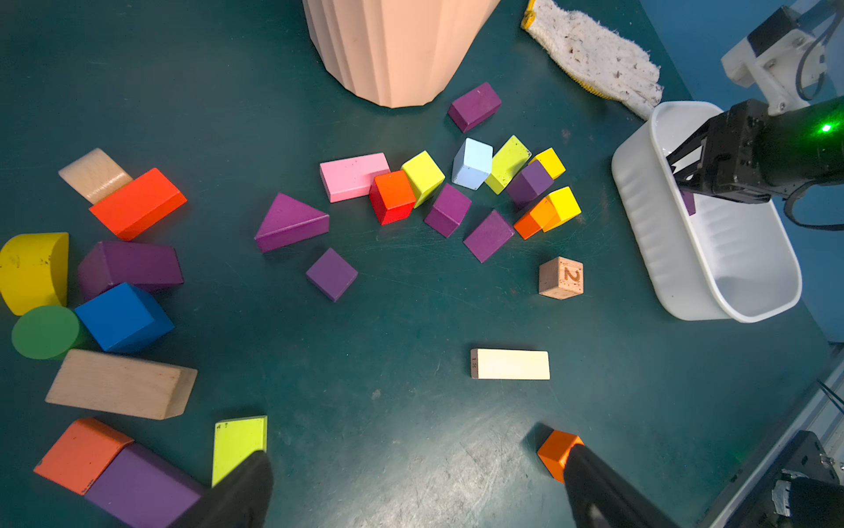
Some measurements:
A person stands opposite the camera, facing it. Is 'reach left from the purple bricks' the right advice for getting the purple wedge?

yes

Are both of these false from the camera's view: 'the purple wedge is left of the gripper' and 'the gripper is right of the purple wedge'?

yes

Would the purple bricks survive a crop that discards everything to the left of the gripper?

no

